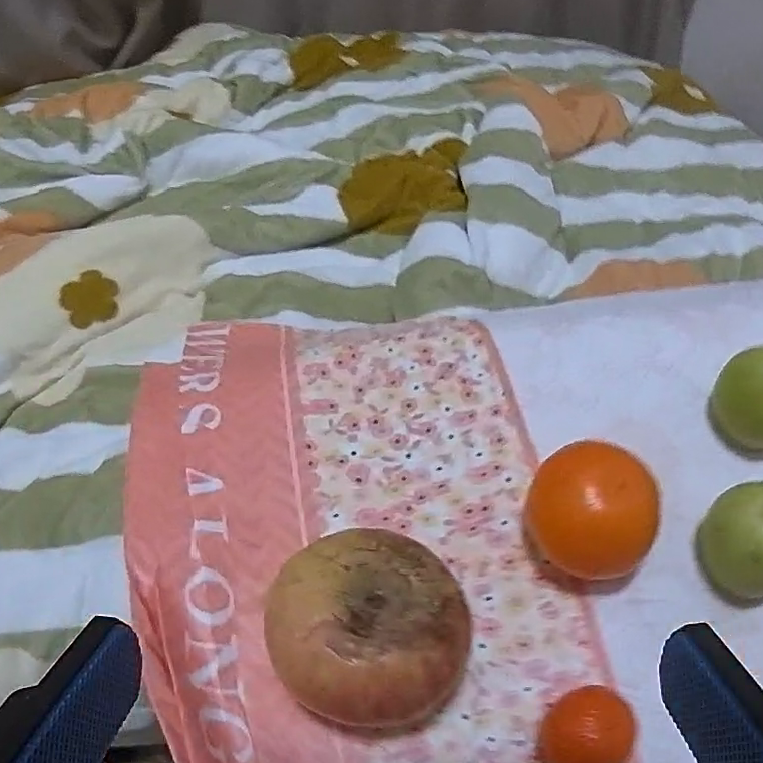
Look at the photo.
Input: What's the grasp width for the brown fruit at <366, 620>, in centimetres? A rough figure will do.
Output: 7 centimetres.
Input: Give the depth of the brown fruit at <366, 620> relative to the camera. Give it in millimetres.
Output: 189 millimetres.
